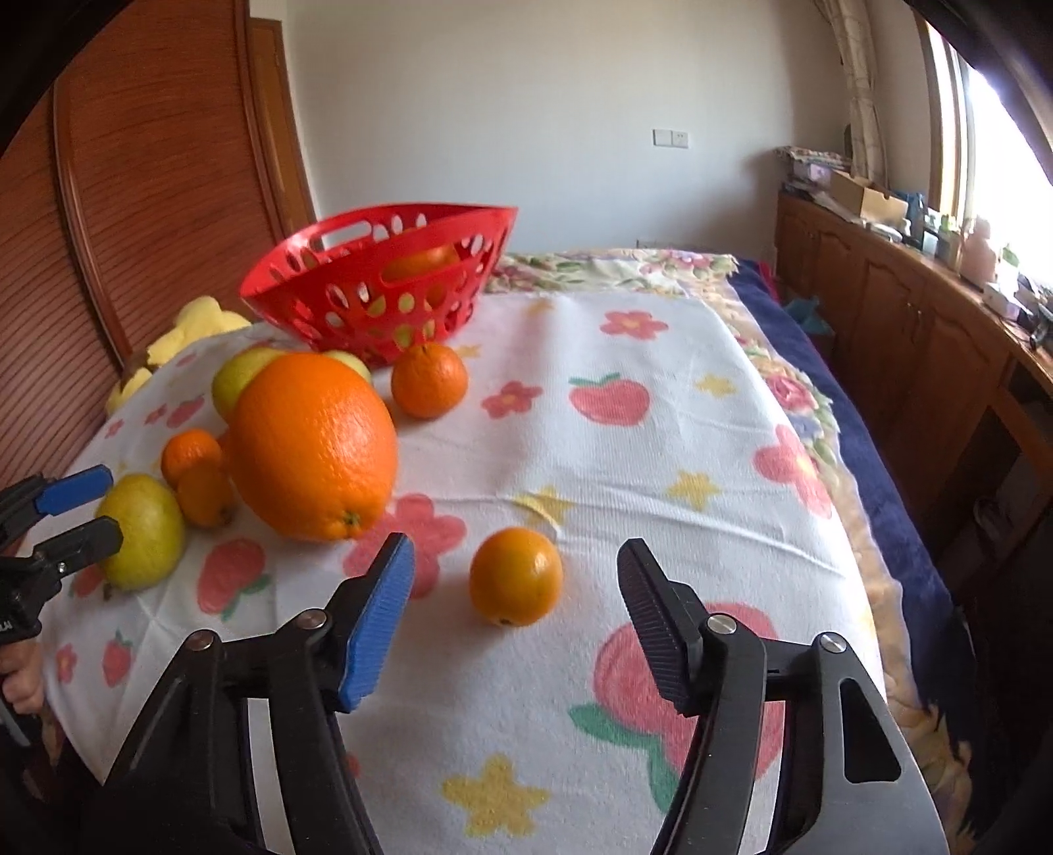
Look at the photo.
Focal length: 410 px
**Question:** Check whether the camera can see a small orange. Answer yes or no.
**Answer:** Yes.

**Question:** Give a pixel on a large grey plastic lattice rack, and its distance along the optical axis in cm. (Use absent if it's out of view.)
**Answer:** absent

